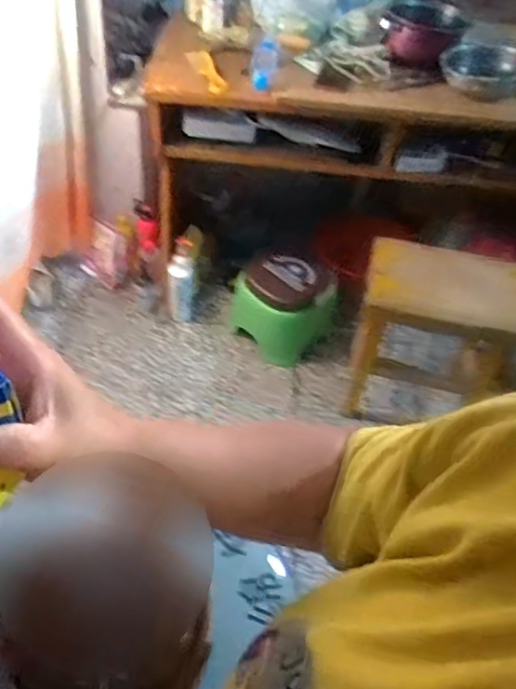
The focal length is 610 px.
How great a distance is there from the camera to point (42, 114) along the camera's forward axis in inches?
64.06

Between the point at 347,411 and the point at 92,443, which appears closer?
the point at 92,443

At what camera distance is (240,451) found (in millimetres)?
404

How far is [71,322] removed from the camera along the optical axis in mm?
1910

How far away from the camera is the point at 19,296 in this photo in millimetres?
1899

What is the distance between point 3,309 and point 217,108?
1287 mm

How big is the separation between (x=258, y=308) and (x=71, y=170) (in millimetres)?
699

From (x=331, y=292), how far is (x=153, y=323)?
1.911ft

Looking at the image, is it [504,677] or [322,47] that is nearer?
[504,677]

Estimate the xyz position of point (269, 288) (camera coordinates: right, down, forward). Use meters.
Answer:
(0.032, -0.170, 1.836)

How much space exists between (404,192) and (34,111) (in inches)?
41.23

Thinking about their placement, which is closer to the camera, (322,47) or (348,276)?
(322,47)

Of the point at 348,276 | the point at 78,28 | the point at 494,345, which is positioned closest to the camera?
the point at 78,28

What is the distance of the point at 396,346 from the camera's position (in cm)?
201.3

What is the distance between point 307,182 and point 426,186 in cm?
37.3

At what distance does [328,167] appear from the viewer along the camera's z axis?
1623mm

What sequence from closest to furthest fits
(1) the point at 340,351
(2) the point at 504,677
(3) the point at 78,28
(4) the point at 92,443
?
(2) the point at 504,677 < (4) the point at 92,443 < (3) the point at 78,28 < (1) the point at 340,351

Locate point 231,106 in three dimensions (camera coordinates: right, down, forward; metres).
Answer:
(-0.063, -0.573, 1.452)

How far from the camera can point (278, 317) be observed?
6.063 ft

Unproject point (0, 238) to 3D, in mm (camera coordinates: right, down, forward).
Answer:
(-770, -316, 1770)

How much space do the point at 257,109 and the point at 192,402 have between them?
83.0 centimetres

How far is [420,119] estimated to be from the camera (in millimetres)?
1446

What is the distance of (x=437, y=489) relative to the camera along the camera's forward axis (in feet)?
0.961
